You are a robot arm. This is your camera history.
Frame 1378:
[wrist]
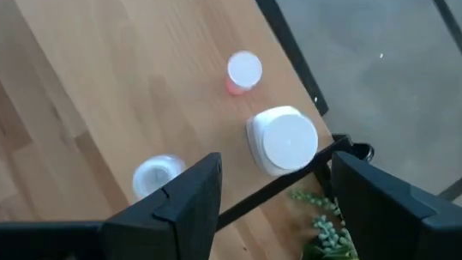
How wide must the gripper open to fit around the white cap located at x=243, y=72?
In reality, the white cap located at x=243, y=72 is 27 millimetres wide.
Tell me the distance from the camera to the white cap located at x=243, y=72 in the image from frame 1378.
The distance from the camera to the white cap located at x=243, y=72 in the image from frame 1378 is 209 millimetres.
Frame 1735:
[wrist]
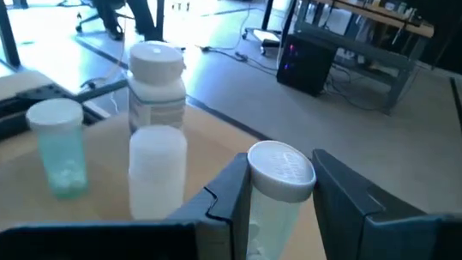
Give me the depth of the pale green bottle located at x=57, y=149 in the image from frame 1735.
Looking through the camera, the pale green bottle located at x=57, y=149 in the image from frame 1735 is about 168 millimetres away.
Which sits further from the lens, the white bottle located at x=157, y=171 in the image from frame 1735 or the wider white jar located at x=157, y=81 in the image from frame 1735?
Between the wider white jar located at x=157, y=81 in the image from frame 1735 and the white bottle located at x=157, y=171 in the image from frame 1735, the greater distance from the camera belongs to the wider white jar.
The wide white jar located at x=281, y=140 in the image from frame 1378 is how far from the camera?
Relative to the camera, the wide white jar located at x=281, y=140 in the image from frame 1378 sits at a depth of 184 millimetres.
